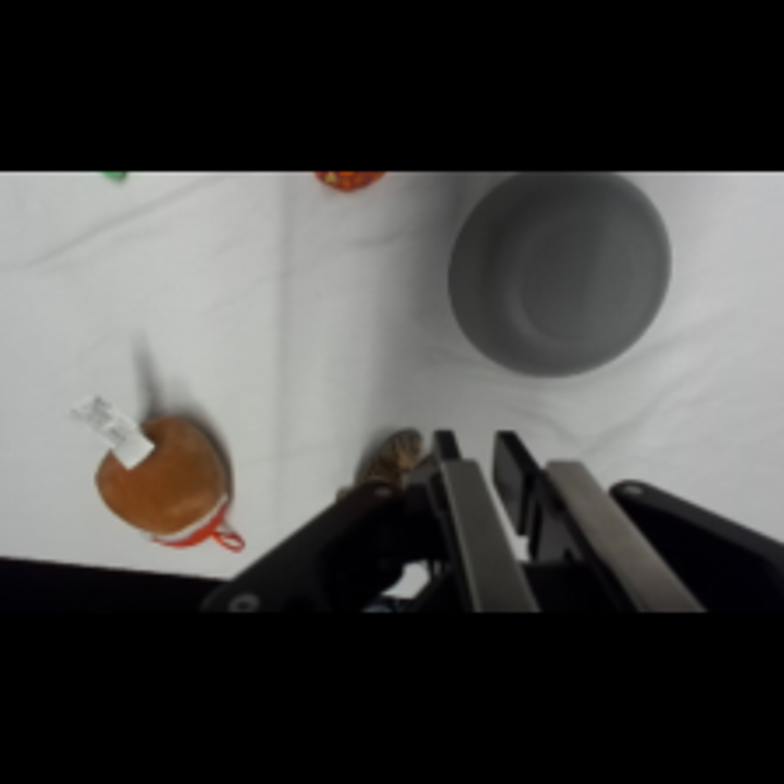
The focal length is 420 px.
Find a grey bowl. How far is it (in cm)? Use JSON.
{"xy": [561, 271], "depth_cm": 30.2}
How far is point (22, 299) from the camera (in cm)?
37.8
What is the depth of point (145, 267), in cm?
36.6
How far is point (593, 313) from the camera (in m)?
0.31
